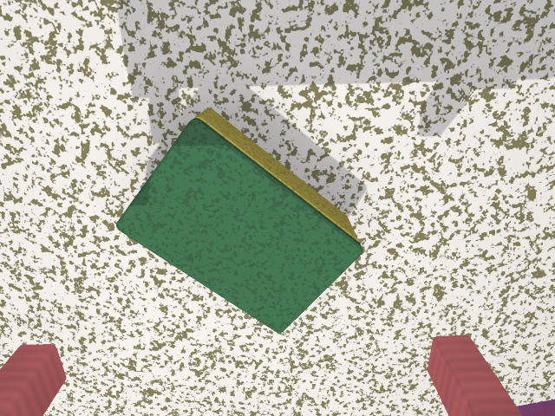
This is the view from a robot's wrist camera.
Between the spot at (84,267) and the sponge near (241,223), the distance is 10.8 centimeters.
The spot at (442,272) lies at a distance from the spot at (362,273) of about 4.5 centimeters.
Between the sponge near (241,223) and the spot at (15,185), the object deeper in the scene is the spot at (15,185).
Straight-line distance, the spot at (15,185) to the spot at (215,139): 11.9 centimeters.
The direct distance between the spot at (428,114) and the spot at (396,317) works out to 11.8 centimeters.
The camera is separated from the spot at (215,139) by 14.2 centimeters.
